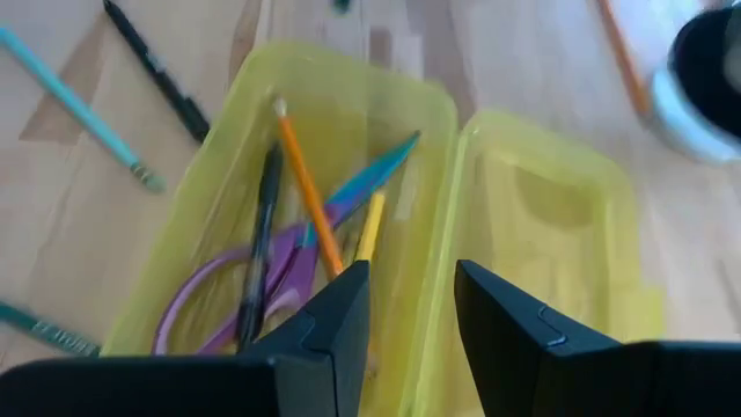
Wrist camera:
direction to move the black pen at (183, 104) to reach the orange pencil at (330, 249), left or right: right
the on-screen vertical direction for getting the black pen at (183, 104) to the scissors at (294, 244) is down
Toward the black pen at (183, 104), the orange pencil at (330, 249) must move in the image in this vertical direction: up.
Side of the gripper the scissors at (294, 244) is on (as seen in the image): left
